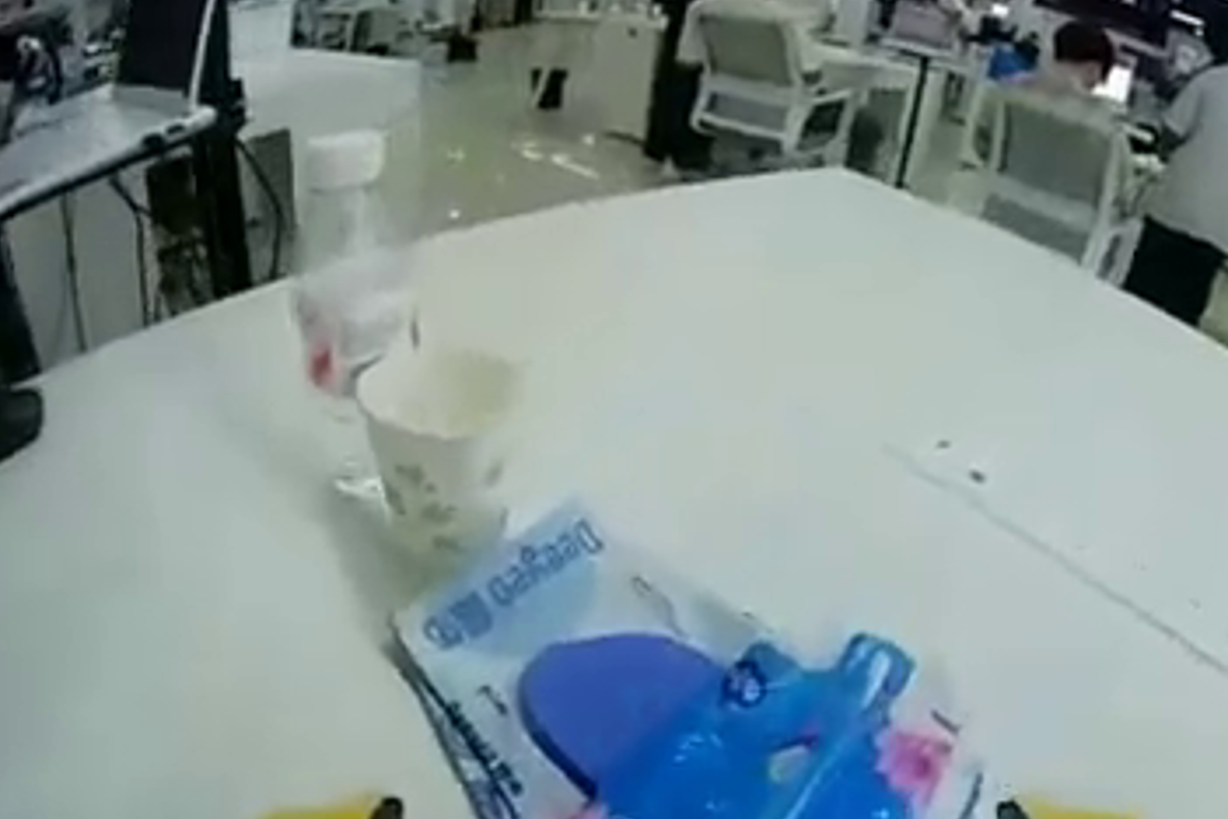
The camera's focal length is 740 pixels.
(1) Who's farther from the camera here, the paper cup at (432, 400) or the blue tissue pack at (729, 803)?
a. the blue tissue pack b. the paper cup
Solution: b. the paper cup
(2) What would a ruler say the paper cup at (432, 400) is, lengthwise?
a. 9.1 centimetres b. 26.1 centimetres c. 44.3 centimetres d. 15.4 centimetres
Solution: a. 9.1 centimetres
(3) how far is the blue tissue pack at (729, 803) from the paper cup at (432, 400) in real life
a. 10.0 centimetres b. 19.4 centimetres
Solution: b. 19.4 centimetres
